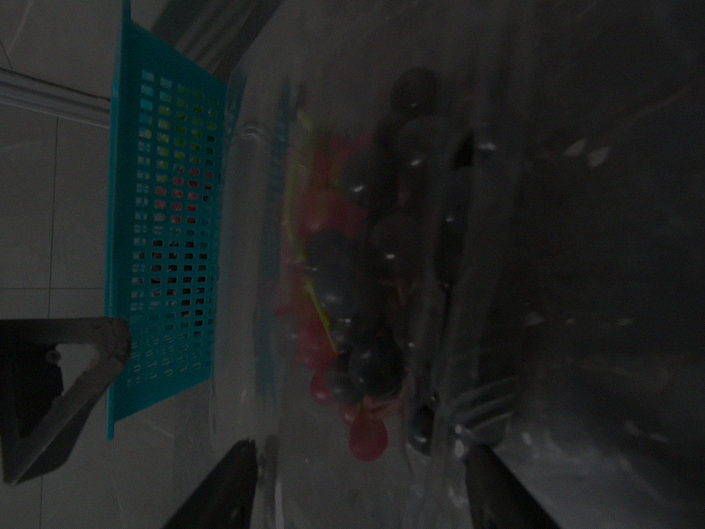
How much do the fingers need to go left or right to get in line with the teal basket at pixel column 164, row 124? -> 17.5 centimeters left.
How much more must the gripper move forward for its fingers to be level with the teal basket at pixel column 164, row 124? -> 24.3 centimeters.
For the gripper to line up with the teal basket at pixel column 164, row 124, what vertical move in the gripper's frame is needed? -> 6.2 centimeters up.
